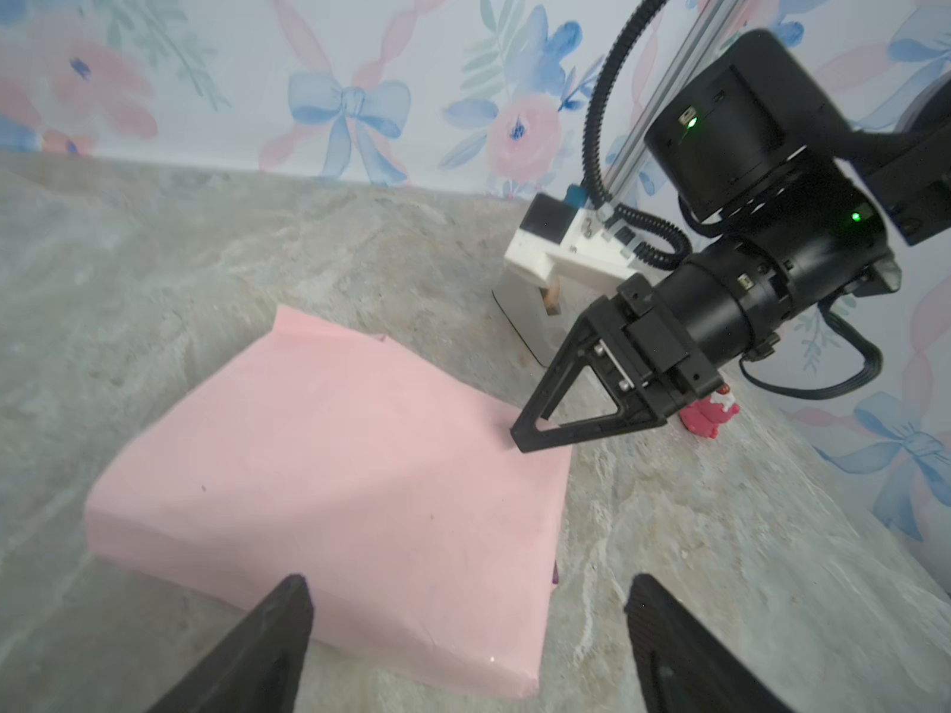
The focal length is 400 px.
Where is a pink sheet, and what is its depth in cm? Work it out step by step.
Pixel: (334, 464)
Edge pixels: (165, 416), (552, 567)
Size in the image = √((552 - 165)² + (567 - 416)²) = 415 px
True size ≈ 19.9 cm
Depth = focal length × true size / size in the image = 400 × 19.9 / 415 = 19.2 cm
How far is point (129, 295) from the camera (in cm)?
29.7
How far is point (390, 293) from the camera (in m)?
0.403
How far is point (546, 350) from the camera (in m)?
0.415
